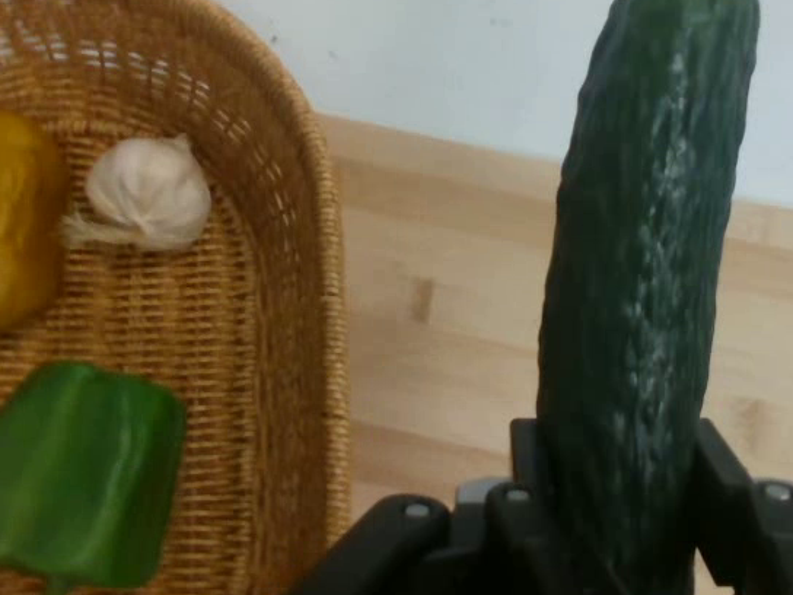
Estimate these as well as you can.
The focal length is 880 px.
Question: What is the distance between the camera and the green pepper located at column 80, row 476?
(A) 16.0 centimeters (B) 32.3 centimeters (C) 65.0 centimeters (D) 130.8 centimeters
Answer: B

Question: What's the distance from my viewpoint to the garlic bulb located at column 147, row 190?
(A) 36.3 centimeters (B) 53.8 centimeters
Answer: A

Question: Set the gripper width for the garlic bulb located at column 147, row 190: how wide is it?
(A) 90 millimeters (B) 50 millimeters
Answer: B

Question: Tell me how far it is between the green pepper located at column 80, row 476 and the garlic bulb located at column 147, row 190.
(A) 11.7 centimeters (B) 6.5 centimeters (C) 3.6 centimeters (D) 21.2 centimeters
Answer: A

